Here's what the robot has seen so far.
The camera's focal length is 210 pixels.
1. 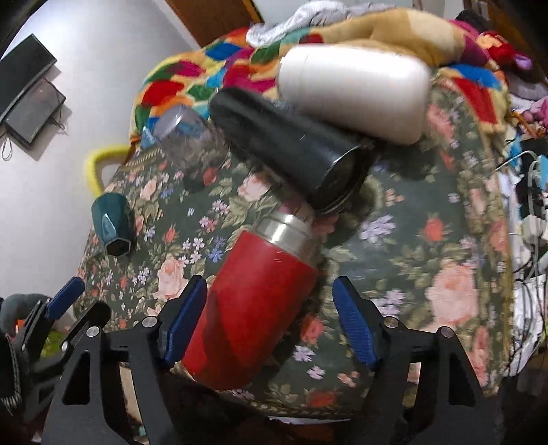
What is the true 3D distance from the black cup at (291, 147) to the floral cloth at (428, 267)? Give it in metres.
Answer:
I get 0.137 meters.
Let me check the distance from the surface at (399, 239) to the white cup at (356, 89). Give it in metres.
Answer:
About 0.122 meters apart.
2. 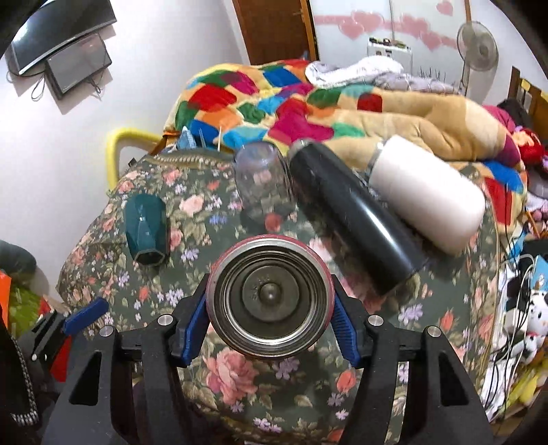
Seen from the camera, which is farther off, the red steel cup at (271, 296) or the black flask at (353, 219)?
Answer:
The black flask, it's more distant.
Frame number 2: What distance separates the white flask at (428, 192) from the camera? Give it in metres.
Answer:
It's roughly 0.160 meters from the lens.
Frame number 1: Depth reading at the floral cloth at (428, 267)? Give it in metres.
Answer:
Approximately 0.124 meters.
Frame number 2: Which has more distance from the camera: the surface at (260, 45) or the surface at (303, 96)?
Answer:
The surface at (260, 45) is the more distant one.
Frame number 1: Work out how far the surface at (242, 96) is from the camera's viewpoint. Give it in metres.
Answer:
That's 0.190 meters.
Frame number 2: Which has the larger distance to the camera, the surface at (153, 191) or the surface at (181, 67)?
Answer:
That's the surface at (181, 67).
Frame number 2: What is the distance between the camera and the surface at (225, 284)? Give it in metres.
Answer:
I'd estimate 0.096 meters.
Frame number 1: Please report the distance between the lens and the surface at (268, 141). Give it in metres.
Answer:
About 0.156 meters from the camera.
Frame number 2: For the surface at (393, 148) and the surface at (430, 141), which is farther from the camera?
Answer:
The surface at (430, 141).
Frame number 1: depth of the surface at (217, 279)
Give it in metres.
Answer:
Maybe 0.130 meters.
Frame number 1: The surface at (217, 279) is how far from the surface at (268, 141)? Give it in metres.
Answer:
About 0.109 meters, straight-line.
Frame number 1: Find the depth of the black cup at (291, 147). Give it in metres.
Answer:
The camera is 0.140 meters from the black cup at (291, 147).
